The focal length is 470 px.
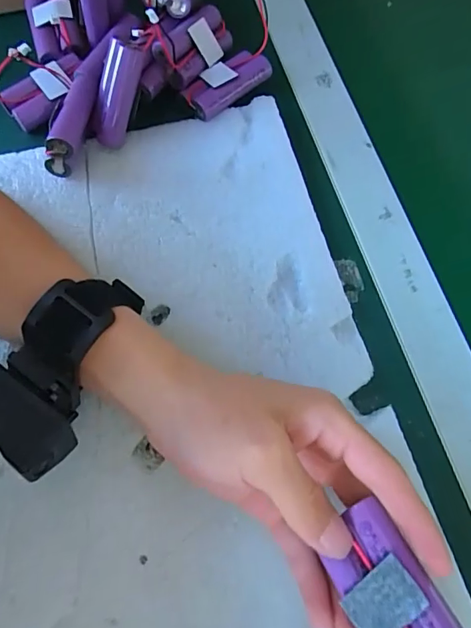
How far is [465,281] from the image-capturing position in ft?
4.46

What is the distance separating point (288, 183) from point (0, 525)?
256 millimetres

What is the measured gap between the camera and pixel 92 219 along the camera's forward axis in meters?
0.30

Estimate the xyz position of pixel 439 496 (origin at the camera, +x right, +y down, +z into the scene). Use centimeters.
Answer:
(11.7, 10.1, 28.9)

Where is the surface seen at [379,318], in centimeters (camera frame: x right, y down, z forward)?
(9.3, 0.0, 30.8)

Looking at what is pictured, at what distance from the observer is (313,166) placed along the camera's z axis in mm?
334

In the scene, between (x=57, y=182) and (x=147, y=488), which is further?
(x=57, y=182)

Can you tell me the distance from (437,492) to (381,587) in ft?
0.33

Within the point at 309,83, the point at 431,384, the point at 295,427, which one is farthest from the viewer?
the point at 309,83

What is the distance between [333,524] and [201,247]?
172mm

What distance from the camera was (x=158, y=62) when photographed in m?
0.32

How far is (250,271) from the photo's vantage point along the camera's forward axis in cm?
29.8

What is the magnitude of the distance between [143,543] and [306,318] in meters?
0.15

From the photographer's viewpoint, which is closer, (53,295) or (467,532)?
(53,295)

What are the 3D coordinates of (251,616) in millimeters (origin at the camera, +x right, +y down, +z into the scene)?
(8, 142, 251)

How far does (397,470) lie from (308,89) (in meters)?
0.28

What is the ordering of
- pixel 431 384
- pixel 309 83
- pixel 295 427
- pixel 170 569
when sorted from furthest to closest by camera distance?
pixel 309 83
pixel 431 384
pixel 170 569
pixel 295 427

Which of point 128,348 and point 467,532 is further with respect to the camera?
point 467,532

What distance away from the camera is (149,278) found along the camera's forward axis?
298 millimetres

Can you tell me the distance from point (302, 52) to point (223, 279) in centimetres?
20.8

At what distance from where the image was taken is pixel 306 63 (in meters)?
0.35

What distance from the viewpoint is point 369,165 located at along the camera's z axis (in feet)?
1.09

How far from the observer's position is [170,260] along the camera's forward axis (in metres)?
0.30
